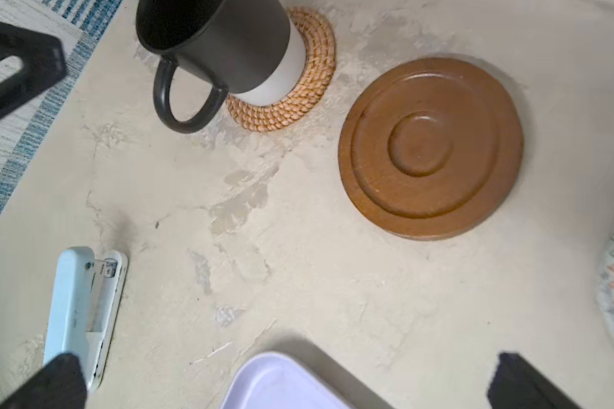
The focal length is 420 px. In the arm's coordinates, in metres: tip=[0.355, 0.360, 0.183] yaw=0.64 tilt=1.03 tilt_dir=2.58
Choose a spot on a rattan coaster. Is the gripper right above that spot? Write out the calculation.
Rattan coaster: pixel (303, 89)
Where the gripper would land: (443, 371)
Error right in the image ≈ -0.072 m
Error up in the image ≈ 0.182 m
Image right, in the arm's axes = (cos(yaw), sin(yaw)) = (cos(0.64), sin(0.64)) = (0.802, 0.597)
Image up, in the arm's axes = (-sin(yaw), cos(yaw)) = (-0.597, 0.802)
Move = error right × image right + error up × image up = -0.072 × (0.802, 0.597) + 0.182 × (-0.597, 0.802) = (-0.166, 0.103) m
Target = tip + move = (0.355, 0.360) + (-0.166, 0.103) = (0.189, 0.463) m
Distance to move = √((-0.166)² + 0.103²) = 0.195 m
Lined up (within 0.02 m)? 0.195 ≥ 0.02, so no
